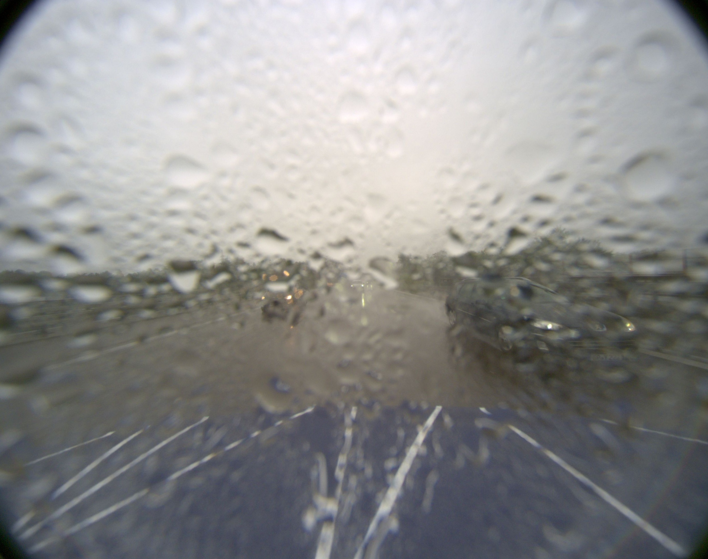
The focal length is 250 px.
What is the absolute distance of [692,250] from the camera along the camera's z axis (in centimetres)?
2027

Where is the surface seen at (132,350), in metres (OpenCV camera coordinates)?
(-5.77, 1.78, 6.45)

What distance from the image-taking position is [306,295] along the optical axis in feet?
52.6

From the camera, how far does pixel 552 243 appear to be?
36643 millimetres

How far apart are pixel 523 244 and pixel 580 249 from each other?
12.5 meters

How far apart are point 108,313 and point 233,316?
443cm

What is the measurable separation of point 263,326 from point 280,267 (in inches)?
1777

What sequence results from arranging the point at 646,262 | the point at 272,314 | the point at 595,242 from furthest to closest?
the point at 595,242 > the point at 646,262 > the point at 272,314

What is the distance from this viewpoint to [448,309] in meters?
7.51

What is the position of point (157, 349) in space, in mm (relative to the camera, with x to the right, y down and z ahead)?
(-5132, 1748, 6453)

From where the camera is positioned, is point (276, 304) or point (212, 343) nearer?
point (212, 343)

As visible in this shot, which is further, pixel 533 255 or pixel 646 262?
pixel 533 255

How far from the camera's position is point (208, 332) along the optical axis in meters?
8.49

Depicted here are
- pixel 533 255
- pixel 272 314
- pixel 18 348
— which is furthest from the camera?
pixel 533 255

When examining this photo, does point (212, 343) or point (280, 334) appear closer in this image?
point (212, 343)

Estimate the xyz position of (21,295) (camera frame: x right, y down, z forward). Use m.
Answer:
(-52.14, 2.09, 38.84)

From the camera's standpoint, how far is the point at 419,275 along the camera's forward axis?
35576mm

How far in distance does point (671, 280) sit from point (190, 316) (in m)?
18.7

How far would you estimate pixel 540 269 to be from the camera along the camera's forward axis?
123 feet

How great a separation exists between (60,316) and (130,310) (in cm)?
191

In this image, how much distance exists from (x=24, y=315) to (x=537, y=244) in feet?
165

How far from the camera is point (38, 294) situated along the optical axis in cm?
3997

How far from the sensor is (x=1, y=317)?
6.90 meters
